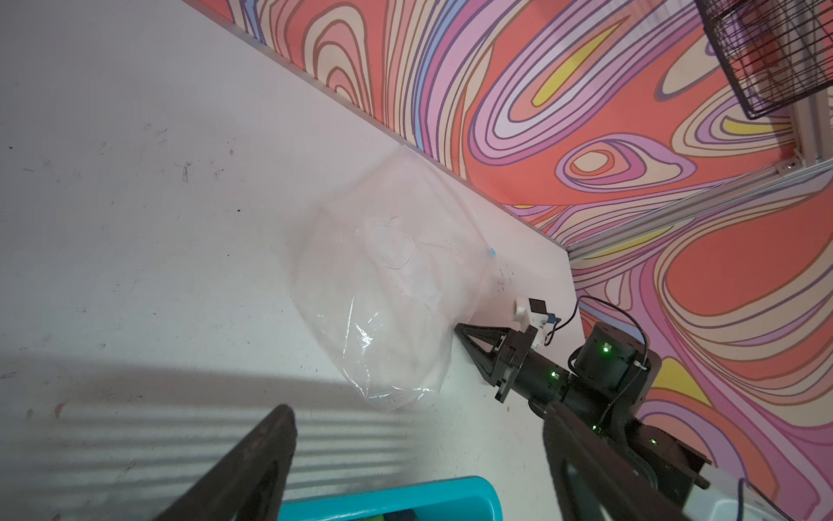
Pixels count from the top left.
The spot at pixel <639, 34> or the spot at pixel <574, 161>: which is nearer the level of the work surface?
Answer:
The spot at pixel <574, 161>.
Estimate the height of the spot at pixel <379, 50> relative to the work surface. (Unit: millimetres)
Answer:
80 millimetres.
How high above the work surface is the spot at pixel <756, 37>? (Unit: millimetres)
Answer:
420 millimetres.
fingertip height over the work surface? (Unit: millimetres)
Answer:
237 millimetres.
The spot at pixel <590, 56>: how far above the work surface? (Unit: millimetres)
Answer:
268 millimetres.
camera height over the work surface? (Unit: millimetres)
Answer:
322 millimetres.
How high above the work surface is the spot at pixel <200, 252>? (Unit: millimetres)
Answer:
0 millimetres.
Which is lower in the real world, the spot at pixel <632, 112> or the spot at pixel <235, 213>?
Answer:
The spot at pixel <235, 213>.
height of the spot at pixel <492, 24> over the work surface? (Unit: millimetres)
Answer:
204 millimetres.
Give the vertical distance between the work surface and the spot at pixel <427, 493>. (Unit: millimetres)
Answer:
105 millimetres.
